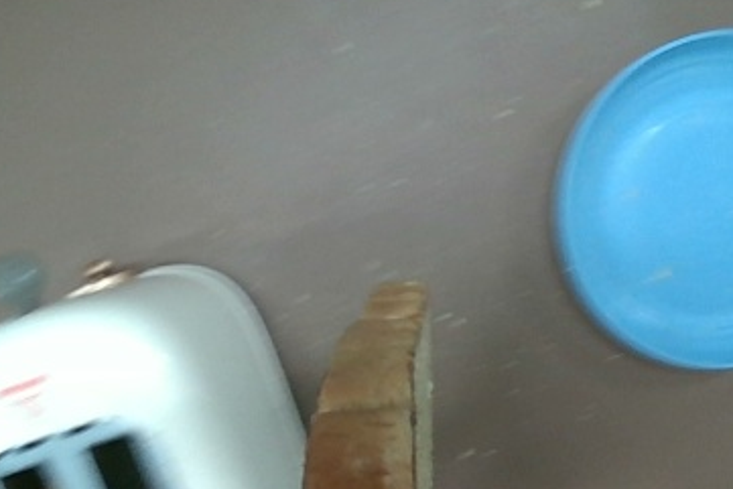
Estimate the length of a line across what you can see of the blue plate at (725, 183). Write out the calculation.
True size: about 19.8 cm
Edge pixels: (724, 31), (724, 368)
Size in the image = 368 - 31 = 337 px
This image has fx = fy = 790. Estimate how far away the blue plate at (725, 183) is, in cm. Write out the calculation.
Depth = focal length * true size / size in the image = 790 * 19.8 / 337 = 46.4 cm
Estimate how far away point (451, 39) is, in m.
0.464
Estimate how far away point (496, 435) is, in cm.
50.4
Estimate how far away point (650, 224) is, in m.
0.480
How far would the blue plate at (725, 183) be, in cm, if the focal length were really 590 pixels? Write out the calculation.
Depth = focal length * true size / size in the image = 590 * 19.8 / 337 = 34.7 cm
